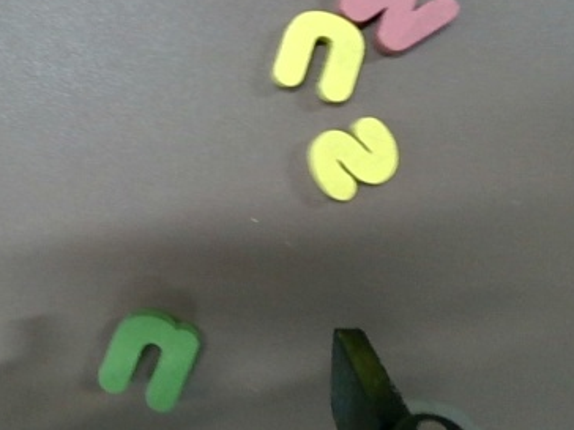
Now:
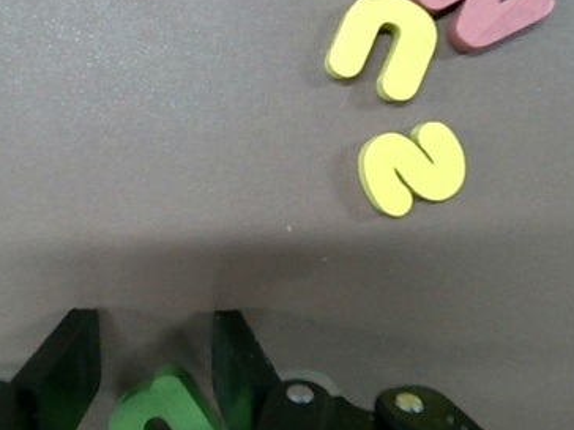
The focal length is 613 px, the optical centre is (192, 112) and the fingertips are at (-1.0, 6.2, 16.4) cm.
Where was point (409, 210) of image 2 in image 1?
[354, 194]
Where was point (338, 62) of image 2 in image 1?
[282, 73]
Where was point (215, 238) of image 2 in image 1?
[192, 234]
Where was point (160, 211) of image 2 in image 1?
[141, 217]
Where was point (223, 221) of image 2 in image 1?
[196, 219]
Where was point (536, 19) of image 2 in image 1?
[445, 22]
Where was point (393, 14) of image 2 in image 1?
[325, 29]
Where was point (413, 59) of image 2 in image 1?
[346, 65]
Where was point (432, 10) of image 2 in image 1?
[358, 22]
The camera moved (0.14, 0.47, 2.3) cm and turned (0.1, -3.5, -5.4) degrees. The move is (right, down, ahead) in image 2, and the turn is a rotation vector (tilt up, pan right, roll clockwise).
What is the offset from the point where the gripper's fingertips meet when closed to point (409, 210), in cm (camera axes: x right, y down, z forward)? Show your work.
Same point in image 1: (354, 194)
Lens distortion: small
Corrected for the turn = (354, 194) rotated by (-0.1, 3.5, 5.4) degrees = (386, 214)
Disparity in x = 386 - 409 = -23 px
Pixels from centre = 386 - 192 = 194 px
Depth = (focal length * move right - pixels from centre * move ahead) / disparity = (613 * 0.14 - 194 * 2.3) / (-23) = (85.82 - 446.2) / (-23) = -360.38 / (-23) = 15.7 cm
Right of the camera = (x - centre x) * depth / focal length = (409 - 192) * 15.7 / 613 = 5.6 cm
Down from the camera = (y - centre y) * depth / focal length = (210 - 112) * 15.7 / 613 = 2.5 cm
From the fingertips = (right, down, depth) - fingertips = (5.6, 2.5, 15.7) - (-1.0, 6.2, 16.4) = (6.6, -3.7, -0.7) cm
If I closed now, would that point be between the fingertips? no
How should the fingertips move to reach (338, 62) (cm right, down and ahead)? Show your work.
Same point in image 1: (282, 73)
Lens distortion: small
Corrected for the turn = (282, 73) rotated by (-0.1, 3.5, 5.4) degrees = (324, 84)
Disparity in y = 84 - 62 = 22 px
Pixels from centre = 84 - 112 = -28 px
Depth = (focal length * move down - pixels from centre * move ahead) / disparity = (613 * 0.47 - (-28) * 2.3) / 22 = (288.11 - (-64.4)) / 22 = 352.51 / 22 = 16.0 cm
Right of the camera = (x - centre x) * depth / focal length = (338 - 192) * 16.0 / 613 = 3.8 cm
Down from the camera = (y - centre y) * depth / focal length = (62 - 112) * 16.0 / 613 = -1.3 cm
From the fingertips = (right, down, depth) - fingertips = (3.8, -1.3, 16.0) - (-1.0, 6.2, 16.4) = (4.8, -7.5, -0.4) cm
If I closed now, would that point be between the fingertips? no
